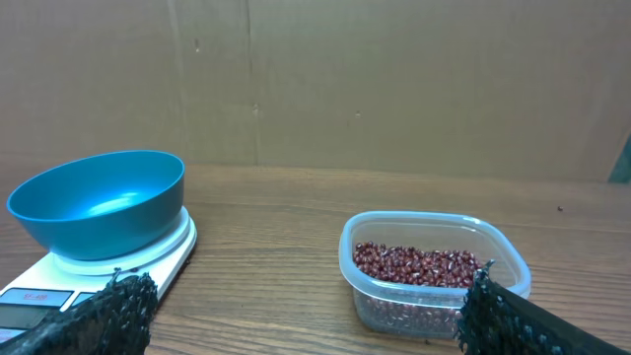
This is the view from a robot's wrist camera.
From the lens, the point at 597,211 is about 49 centimetres away.
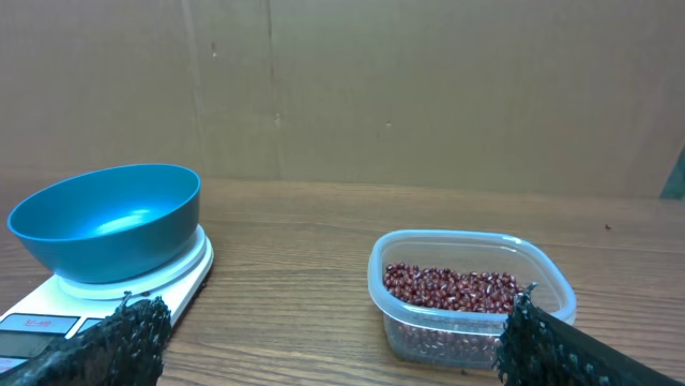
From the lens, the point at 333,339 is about 32 centimetres away.
